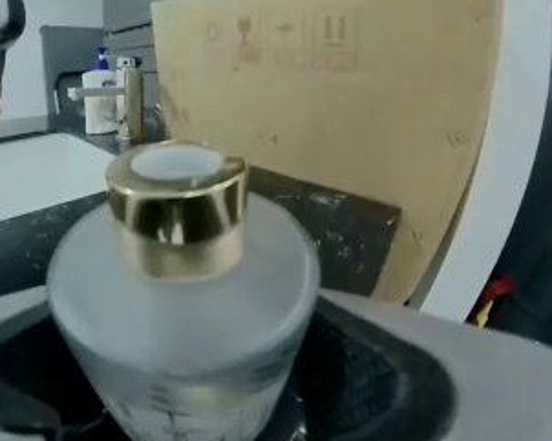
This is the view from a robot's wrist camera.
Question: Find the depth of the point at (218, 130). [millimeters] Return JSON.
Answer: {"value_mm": 432}

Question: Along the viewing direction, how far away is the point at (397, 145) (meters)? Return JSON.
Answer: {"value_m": 0.304}

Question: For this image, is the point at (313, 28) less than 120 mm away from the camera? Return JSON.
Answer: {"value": false}

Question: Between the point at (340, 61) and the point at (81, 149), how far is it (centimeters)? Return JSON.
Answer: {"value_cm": 46.0}

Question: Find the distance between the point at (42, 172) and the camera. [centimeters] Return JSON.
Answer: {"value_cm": 30.7}

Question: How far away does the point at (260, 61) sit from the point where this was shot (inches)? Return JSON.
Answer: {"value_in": 12.6}

